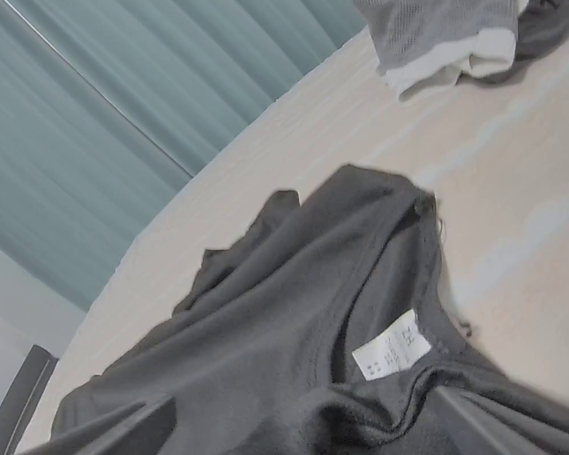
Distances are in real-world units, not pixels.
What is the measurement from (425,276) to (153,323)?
0.34m

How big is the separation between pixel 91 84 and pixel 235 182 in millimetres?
1380

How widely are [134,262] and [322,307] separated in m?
0.82

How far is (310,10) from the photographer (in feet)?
3.90

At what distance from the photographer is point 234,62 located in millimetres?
1312

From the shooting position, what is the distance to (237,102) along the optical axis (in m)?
1.41

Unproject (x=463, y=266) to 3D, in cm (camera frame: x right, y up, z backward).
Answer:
(7.6, -1.6, -11.3)

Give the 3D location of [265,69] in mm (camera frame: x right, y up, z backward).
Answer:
(-93, 755, -1333)

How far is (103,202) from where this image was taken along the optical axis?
1.68m

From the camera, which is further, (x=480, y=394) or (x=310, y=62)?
(x=310, y=62)

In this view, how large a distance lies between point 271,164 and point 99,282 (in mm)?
2181

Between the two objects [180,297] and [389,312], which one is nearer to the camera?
[389,312]

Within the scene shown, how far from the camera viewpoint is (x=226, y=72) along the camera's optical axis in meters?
1.33

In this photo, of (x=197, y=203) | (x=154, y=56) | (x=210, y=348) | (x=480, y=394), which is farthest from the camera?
(x=154, y=56)

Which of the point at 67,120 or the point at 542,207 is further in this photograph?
the point at 67,120

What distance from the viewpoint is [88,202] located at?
1682 millimetres

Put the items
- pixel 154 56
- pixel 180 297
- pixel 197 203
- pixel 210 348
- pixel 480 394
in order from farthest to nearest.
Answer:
pixel 154 56 → pixel 197 203 → pixel 180 297 → pixel 210 348 → pixel 480 394

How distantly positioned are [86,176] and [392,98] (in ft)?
6.06

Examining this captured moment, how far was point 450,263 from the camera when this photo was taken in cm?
11.8

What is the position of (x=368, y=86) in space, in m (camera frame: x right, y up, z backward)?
(0.113, 0.194, -0.378)

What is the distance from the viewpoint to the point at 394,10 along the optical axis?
0.828ft

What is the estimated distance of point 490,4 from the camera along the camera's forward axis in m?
0.16

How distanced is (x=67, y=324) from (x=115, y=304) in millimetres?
2056
